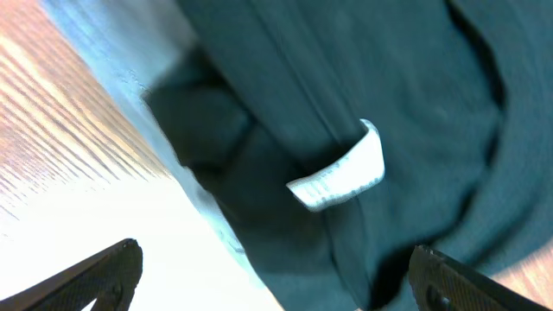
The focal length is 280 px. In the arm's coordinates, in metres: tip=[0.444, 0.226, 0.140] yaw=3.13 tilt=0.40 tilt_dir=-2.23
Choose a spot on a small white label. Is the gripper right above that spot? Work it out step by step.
Small white label: pixel (327, 188)
Where the gripper would land: (261, 229)
Gap right in the image ≈ 0.020 m
Gap up in the image ≈ 0.022 m
Image right, in the arm's axes = (cos(yaw), sin(yaw)) = (cos(3.13), sin(3.13)) = (-1.000, 0.012)
Image up, in the arm's axes = (-sin(yaw), cos(yaw)) = (-0.012, -1.000)
Move = gap right * image right + gap up * image up = 0.020 * (-1.000, 0.012) + 0.022 * (-0.012, -1.000) = (-0.020, -0.022) m
Goal = tip + move = (0.444, 0.226) + (-0.020, -0.022) = (0.424, 0.204) m
Distance to move = sqrt((-0.020)^2 + (-0.022)^2) = 0.030 m
Lined up (within 0.02 m)? 0.030 >= 0.02, so no
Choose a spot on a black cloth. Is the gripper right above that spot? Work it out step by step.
Black cloth: pixel (433, 67)
Where the gripper would land: (261, 229)
Gap right in the image ≈ 0.066 m
Gap up in the image ≈ 0.067 m
Image right, in the arm's axes = (cos(yaw), sin(yaw)) = (cos(3.13), sin(3.13)) = (-1.000, 0.012)
Image up, in the arm's axes = (-sin(yaw), cos(yaw)) = (-0.012, -1.000)
Move = gap right * image right + gap up * image up = 0.066 * (-1.000, 0.012) + 0.067 * (-0.012, -1.000) = (-0.067, -0.066) m
Goal = tip + move = (0.444, 0.226) + (-0.067, -0.066) = (0.377, 0.160) m
Distance to move = sqrt((-0.067)^2 + (-0.066)^2) = 0.094 m
Lined up (within 0.02 m)? 0.094 >= 0.02, so no
